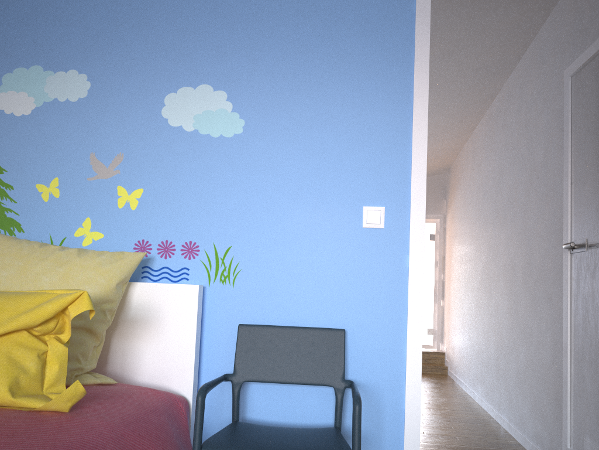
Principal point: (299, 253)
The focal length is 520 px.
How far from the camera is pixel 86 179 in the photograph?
209cm

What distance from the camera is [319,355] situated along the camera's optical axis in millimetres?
1852

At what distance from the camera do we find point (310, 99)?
200 cm

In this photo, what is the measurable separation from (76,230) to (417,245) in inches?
52.8

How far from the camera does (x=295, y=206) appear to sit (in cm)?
197

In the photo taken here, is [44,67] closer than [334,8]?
No

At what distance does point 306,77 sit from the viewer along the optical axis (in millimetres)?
2010

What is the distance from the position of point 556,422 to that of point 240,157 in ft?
8.77

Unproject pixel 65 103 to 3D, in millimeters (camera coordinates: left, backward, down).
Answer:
(964, -2132, -617)

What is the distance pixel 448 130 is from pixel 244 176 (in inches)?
181

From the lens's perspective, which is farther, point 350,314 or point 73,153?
point 73,153

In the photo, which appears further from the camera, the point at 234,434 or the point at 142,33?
the point at 142,33

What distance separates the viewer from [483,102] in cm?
525

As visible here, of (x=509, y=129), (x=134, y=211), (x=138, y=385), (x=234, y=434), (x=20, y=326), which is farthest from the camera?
(x=509, y=129)

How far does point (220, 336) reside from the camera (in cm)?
197

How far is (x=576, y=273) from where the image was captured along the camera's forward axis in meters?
2.64

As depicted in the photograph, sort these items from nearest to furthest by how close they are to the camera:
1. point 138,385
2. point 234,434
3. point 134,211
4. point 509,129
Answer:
point 234,434
point 138,385
point 134,211
point 509,129

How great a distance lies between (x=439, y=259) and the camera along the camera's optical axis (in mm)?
8235

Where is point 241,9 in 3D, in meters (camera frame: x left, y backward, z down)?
(0.23, -2.07, -0.97)

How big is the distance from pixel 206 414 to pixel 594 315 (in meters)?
1.84

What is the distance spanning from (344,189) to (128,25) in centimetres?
112

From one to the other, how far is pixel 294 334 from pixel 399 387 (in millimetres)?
425

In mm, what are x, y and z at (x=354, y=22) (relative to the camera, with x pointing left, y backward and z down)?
(-212, -2003, -892)
